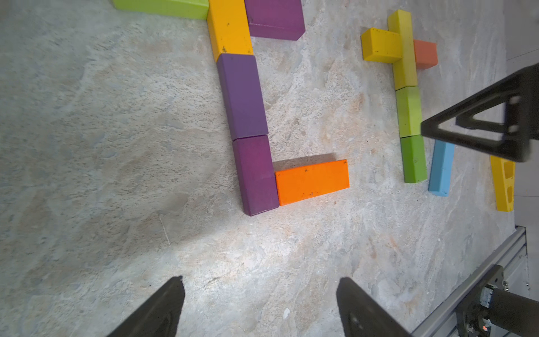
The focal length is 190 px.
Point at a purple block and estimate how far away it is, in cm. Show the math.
Position in the image: (251, 149)
Edges: (238, 178), (273, 172)
Size in the image = √((273 − 238)² + (178 − 172)²) = 36 px
Real size ≈ 2.9 cm
Depth = focal length × real size ÷ size in the image = 190 × 2.9 ÷ 36 = 15.3 cm
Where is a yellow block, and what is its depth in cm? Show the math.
Position in the image: (227, 14)
Edges: (209, 31), (248, 24)
Size in the image = √((248 − 209)² + (31 − 24)²) = 40 px
Real size ≈ 3.0 cm
Depth = focal length × real size ÷ size in the image = 190 × 3.0 ÷ 40 = 14.2 cm
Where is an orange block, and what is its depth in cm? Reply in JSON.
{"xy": [304, 183], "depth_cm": 17.1}
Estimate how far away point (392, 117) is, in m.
0.251
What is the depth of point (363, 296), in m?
0.076
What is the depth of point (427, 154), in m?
0.289
